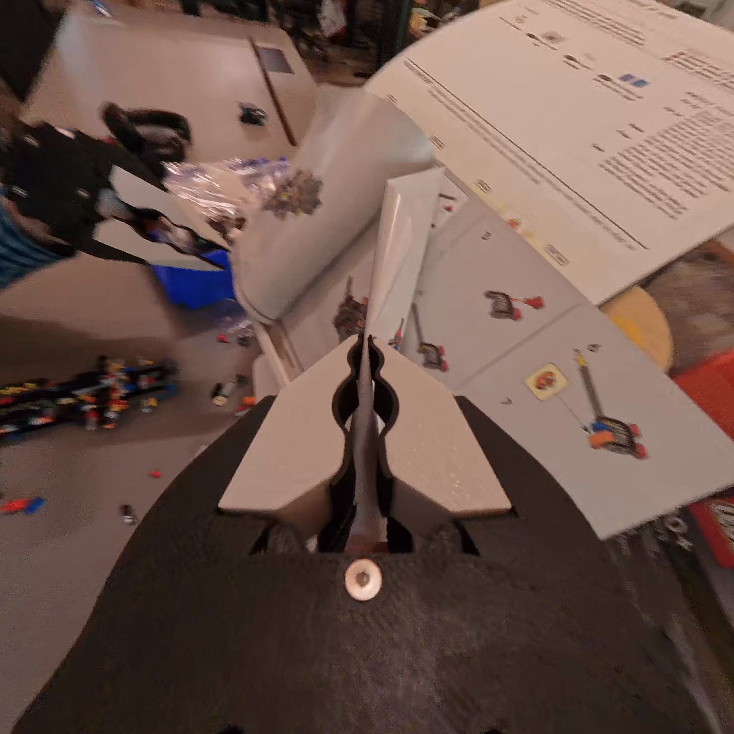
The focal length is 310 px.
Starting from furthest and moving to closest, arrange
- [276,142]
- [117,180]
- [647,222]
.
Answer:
1. [276,142]
2. [117,180]
3. [647,222]

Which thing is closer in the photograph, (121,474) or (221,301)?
(121,474)

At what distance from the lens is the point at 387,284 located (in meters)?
0.146

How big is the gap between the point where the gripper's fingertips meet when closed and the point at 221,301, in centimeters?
44.3

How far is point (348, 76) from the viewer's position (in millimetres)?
3436

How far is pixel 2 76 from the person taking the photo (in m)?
0.718

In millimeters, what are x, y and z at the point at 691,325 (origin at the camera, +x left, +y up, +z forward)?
(-2138, 273, 2027)

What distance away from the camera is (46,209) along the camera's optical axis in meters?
0.254

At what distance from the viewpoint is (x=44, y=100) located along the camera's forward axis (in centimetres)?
73.7

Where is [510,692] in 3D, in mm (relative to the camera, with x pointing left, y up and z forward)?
(-18, -41, 39)

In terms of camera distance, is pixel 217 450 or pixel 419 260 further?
pixel 419 260

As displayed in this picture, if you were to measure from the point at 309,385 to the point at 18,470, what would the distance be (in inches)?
17.91

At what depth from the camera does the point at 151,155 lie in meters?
0.657

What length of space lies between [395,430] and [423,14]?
3383mm

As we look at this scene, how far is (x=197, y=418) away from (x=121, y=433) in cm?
8.5

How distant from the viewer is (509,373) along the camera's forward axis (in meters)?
0.186

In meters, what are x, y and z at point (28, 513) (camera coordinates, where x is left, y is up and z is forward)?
(0.355, -0.154, 0.323)

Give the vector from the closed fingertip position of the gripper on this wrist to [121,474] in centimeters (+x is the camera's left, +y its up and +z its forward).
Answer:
(28.5, -13.9, 20.5)

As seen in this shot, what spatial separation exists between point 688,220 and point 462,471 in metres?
0.214

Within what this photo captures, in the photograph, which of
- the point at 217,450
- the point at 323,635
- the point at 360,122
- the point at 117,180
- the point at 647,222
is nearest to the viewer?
the point at 323,635

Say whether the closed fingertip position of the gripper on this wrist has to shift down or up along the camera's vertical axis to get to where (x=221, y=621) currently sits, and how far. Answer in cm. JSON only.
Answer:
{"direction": "down", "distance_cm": 5.2}

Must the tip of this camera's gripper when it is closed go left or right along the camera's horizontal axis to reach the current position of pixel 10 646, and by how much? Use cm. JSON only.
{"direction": "left", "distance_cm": 31.6}

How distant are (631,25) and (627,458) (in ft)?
1.076

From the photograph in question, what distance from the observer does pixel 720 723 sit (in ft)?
0.622

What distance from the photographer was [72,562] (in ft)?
1.014

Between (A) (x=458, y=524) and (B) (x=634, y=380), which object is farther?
(B) (x=634, y=380)

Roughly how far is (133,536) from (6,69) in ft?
4.153
